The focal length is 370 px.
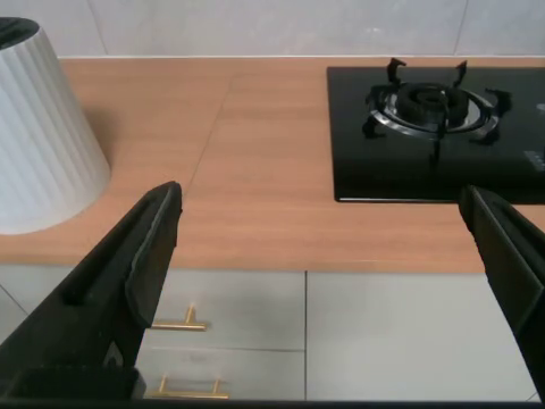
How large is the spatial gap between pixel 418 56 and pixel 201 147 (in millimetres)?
555

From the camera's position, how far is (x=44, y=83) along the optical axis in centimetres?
39.9

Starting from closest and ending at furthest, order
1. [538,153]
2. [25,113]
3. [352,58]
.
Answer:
1. [25,113]
2. [538,153]
3. [352,58]

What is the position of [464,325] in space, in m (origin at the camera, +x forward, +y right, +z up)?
(0.481, 0.260, -0.163)

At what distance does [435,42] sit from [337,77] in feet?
0.90

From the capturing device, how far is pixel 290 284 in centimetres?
42.5

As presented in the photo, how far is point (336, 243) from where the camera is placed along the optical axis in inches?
16.33

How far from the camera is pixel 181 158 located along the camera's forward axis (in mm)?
542

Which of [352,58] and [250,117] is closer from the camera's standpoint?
[250,117]

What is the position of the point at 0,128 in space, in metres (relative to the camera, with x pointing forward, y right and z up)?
(0.378, -0.266, 0.074)

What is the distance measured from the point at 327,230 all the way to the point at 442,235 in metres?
0.13

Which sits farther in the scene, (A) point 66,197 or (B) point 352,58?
(B) point 352,58

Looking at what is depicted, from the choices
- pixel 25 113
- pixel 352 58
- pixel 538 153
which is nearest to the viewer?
pixel 25 113

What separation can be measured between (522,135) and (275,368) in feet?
1.83

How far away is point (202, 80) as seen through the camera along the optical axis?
731mm

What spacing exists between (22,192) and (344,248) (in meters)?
0.36

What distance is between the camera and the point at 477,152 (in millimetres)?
517

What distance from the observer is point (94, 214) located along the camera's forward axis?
0.47 meters

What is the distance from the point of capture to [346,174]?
0.49m

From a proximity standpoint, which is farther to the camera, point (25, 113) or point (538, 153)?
point (538, 153)

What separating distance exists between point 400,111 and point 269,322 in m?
0.39

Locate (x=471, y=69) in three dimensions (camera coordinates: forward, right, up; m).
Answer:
(0.712, 0.399, 0.270)

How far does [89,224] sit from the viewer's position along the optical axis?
1.486 feet
